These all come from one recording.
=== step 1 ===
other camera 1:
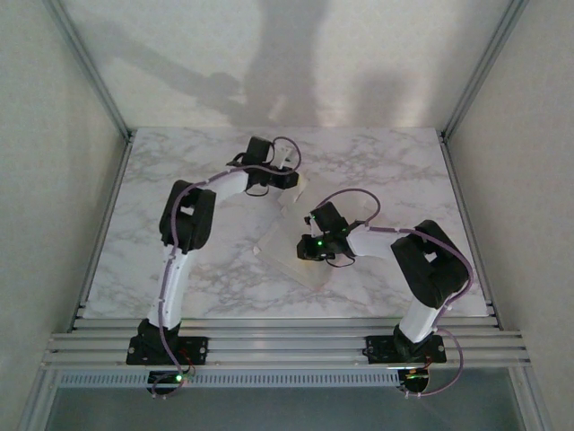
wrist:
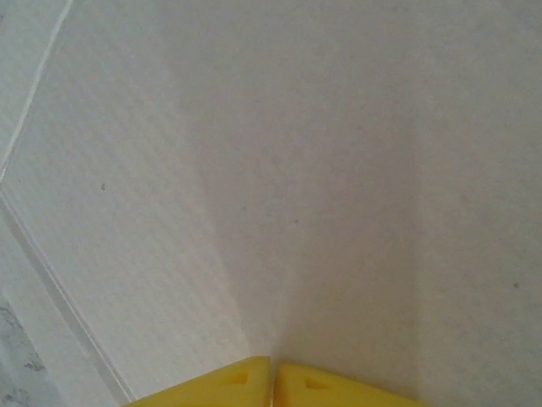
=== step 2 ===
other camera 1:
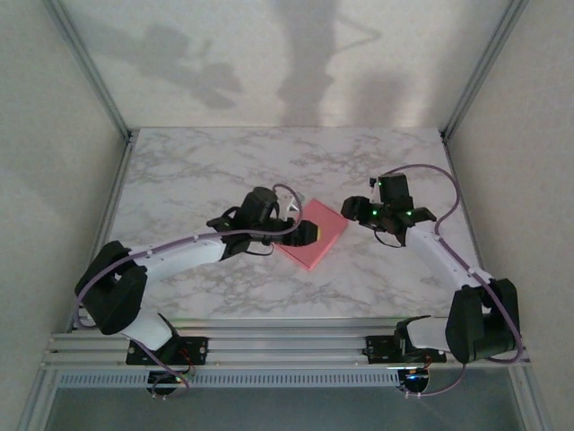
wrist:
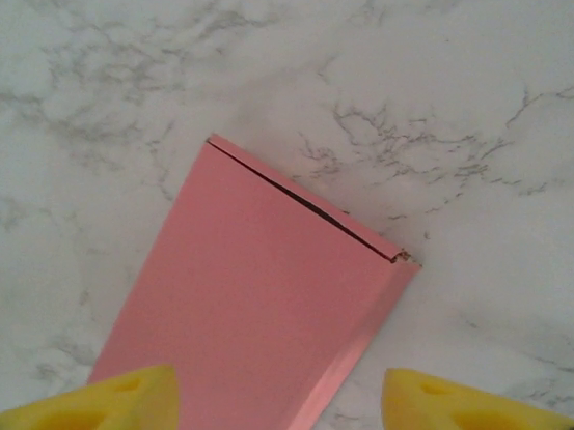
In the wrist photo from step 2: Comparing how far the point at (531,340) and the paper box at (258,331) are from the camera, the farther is the paper box at (258,331).
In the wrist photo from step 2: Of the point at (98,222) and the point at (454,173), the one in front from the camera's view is the point at (454,173).
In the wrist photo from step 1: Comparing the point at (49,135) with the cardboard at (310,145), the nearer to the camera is the cardboard at (310,145).
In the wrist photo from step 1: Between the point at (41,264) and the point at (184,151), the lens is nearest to the point at (184,151).
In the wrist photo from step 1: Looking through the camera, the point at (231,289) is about 3.8 in away.
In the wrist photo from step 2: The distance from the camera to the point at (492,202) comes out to 7.5 in.
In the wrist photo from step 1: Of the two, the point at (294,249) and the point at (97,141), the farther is the point at (97,141).
